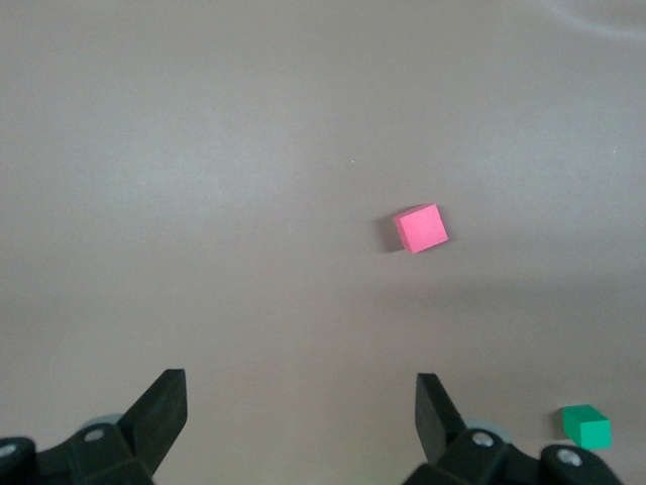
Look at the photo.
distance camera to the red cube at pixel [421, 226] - 59.9 cm
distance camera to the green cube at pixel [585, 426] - 65.1 cm
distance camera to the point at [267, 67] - 62.9 cm
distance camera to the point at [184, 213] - 65.8 cm
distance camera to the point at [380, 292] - 67.3 cm
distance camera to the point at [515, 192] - 65.2 cm
